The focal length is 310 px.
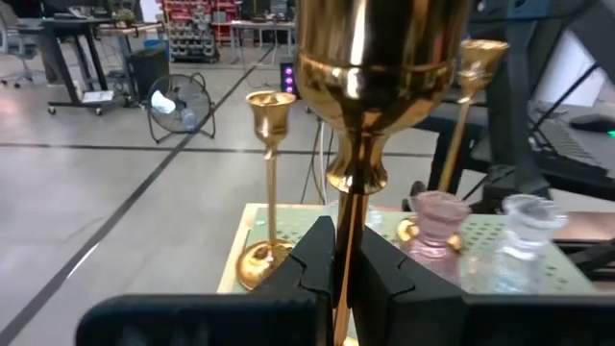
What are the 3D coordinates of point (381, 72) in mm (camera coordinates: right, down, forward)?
(14, -21, 63)

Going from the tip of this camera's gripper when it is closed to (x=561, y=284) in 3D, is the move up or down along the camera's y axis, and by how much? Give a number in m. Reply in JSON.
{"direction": "down", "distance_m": 0.078}

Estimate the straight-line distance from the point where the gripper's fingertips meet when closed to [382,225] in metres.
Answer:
0.25

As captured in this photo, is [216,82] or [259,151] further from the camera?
[216,82]

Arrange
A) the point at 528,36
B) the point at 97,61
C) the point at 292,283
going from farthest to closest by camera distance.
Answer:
the point at 97,61 → the point at 528,36 → the point at 292,283

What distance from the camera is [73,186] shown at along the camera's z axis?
2.21 m

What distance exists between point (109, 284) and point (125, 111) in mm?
2602

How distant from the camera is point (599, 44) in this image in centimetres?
31.1

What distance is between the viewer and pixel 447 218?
0.23 m

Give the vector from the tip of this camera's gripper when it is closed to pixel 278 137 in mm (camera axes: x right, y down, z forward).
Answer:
(-33, -46, 112)

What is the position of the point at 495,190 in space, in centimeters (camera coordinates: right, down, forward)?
(25.0, 2.0, 41.7)

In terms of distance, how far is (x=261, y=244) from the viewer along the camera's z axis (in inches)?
11.45

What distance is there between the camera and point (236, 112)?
3565mm

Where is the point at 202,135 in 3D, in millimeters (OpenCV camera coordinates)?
(-1039, -385, 2993)

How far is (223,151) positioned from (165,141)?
58.9 centimetres

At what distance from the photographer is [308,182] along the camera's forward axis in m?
2.32

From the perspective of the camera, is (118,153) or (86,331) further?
(118,153)

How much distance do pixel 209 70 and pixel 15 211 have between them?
11.933 feet

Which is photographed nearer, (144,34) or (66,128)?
(66,128)

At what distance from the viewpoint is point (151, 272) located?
156.8cm

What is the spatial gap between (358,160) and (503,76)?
0.42 m

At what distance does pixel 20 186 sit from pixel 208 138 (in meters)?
1.40

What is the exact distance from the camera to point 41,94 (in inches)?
153.84

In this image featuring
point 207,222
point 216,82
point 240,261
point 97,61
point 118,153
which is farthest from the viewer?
point 216,82

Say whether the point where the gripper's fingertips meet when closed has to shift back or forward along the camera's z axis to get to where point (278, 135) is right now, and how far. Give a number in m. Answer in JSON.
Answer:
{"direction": "forward", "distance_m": 0.111}

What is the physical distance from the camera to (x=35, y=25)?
10.029 feet

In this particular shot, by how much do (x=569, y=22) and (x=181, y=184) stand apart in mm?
2310
